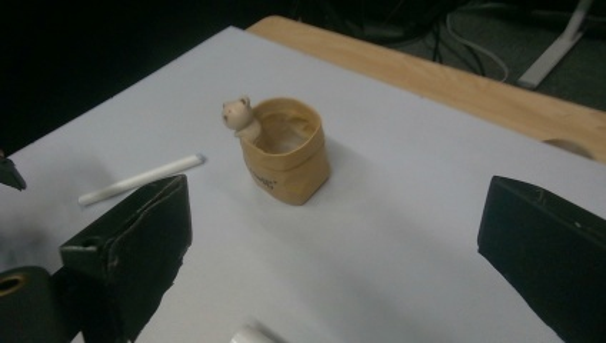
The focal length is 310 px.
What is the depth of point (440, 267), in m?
0.246
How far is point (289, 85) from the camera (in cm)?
43.6
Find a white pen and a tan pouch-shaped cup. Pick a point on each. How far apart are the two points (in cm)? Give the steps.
White pen: at (195, 160), depth: about 35.7 cm
Tan pouch-shaped cup: at (285, 156), depth: about 24.8 cm
Gap in the image plane: about 11.0 cm
Depth gap = 35.7 - 24.8 = 10.9 cm
Straight-line distance = sqrt(gap in the image plane^2 + depth gap^2) = sqrt(11.0^2 + 10.9^2) = 15.5 cm
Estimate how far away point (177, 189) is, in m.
0.080
